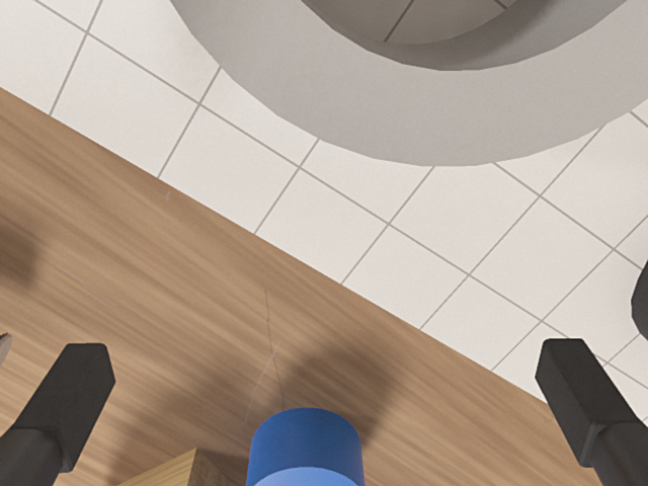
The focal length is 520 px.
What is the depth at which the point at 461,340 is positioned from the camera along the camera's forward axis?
0.175 meters

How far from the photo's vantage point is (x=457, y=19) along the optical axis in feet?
0.432

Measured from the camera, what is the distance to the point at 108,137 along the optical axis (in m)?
0.143

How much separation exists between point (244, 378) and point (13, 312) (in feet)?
0.252

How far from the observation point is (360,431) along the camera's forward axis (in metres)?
0.193

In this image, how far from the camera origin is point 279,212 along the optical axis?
153 mm

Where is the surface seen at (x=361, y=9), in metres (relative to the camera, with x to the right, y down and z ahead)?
(0.009, -0.058, 0.130)

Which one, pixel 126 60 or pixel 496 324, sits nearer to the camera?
pixel 126 60

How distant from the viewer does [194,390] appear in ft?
0.599

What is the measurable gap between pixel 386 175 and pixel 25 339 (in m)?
0.128

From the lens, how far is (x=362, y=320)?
172mm

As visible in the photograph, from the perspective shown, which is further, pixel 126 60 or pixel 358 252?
pixel 358 252

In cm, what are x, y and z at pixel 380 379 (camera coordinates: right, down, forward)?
(2.0, 4.7, 18.2)

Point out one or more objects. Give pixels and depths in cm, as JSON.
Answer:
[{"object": "cylinder", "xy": [306, 451], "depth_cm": 17.0}]

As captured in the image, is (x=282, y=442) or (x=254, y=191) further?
(x=282, y=442)

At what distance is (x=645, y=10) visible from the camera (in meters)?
0.087

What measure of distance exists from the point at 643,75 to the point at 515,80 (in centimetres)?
2.2

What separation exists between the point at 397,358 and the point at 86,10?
137 mm
